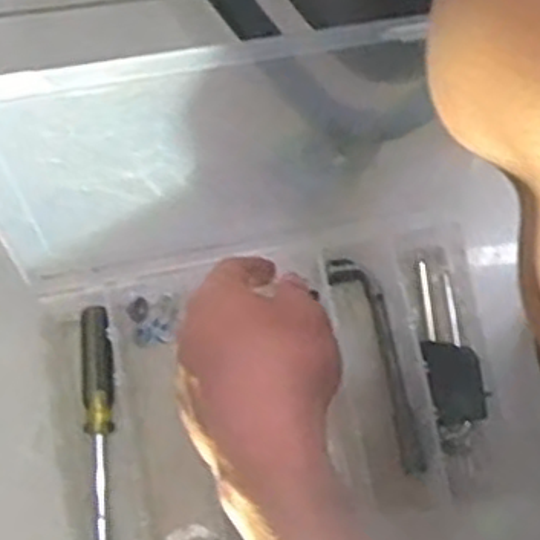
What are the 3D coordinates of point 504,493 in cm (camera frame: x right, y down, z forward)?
(14.8, 14.1, 55.2)

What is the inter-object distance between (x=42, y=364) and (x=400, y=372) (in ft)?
0.745

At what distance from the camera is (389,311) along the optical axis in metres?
0.570

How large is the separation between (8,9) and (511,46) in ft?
1.655

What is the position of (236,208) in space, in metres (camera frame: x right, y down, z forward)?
(-0.020, -0.036, 0.527)

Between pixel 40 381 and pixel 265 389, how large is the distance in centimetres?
23.3

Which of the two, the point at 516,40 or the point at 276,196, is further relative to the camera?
the point at 276,196

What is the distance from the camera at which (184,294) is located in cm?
57.5

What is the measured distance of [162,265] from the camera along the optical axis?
1.840ft

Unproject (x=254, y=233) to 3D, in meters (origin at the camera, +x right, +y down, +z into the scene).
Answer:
(-0.010, -0.023, 0.552)

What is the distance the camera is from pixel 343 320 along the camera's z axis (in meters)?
0.580

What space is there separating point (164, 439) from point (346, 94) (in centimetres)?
23.9

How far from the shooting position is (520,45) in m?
0.205

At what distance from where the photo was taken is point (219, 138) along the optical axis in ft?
1.565

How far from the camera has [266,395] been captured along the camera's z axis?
37.5 centimetres

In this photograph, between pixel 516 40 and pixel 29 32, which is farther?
pixel 29 32

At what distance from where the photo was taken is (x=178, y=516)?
53.5cm

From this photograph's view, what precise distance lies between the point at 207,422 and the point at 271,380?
3.8 cm

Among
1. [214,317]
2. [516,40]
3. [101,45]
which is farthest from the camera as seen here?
[101,45]

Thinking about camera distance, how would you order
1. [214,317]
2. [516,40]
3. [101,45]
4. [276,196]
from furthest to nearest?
[101,45] → [276,196] → [214,317] → [516,40]

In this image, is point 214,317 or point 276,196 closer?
point 214,317

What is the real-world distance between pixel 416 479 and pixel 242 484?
212 mm

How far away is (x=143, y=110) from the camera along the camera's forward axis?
0.448 m
